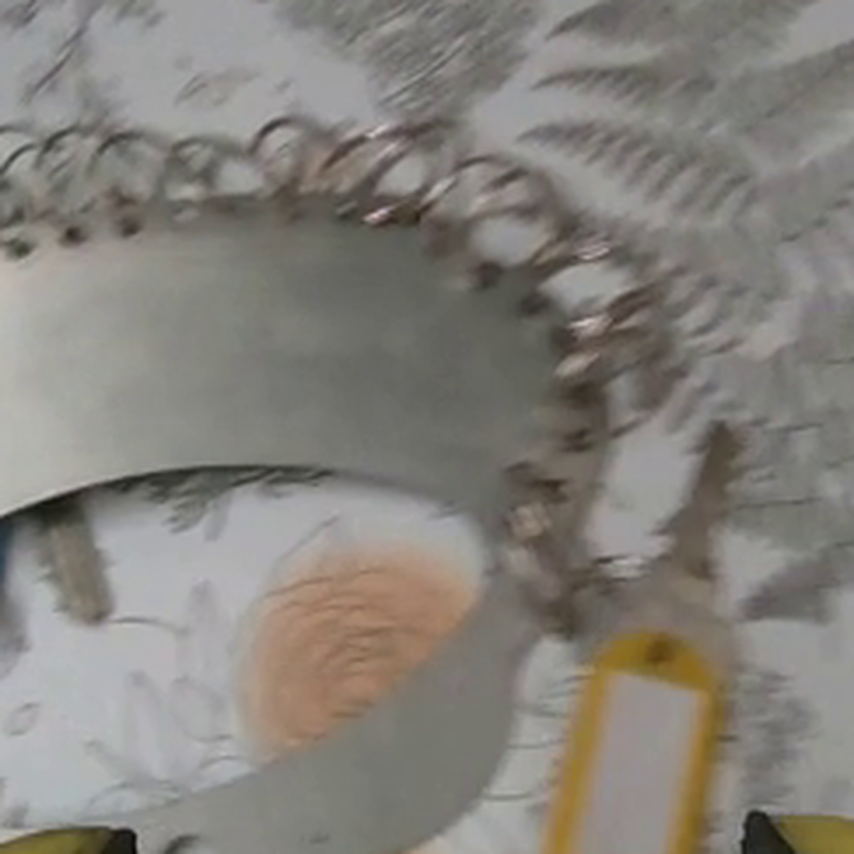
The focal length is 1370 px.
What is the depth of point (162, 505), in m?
0.231
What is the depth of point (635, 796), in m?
0.210
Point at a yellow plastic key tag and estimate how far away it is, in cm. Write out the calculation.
Location: (645, 726)
Edge pixels: (562, 778), (702, 810)
Apparent span = sqrt((702 - 562)^2 + (810 - 778)^2) = 144 px
Actual span: about 2.2 cm
Distance from the camera = focal length * actual span / apparent span = 1370 * 2.2 / 144 = 20.9 cm
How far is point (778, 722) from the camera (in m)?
0.217
